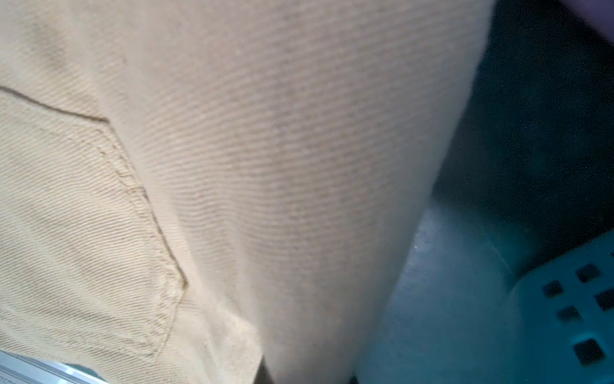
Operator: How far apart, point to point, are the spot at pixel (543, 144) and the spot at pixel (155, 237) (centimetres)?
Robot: 14
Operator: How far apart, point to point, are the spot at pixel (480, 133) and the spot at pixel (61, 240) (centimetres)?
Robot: 17
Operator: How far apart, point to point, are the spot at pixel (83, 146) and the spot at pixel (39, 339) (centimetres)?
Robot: 12
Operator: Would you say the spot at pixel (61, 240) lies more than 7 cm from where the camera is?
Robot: Yes
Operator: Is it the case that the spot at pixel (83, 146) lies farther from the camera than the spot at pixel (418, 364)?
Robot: No
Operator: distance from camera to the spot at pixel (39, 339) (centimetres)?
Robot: 16
